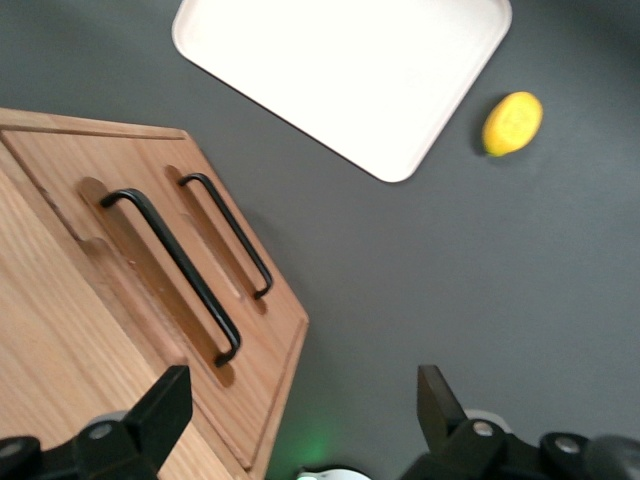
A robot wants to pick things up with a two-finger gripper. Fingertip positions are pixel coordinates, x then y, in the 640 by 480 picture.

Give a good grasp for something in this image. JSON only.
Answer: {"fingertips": [[479, 111], [533, 140]]}

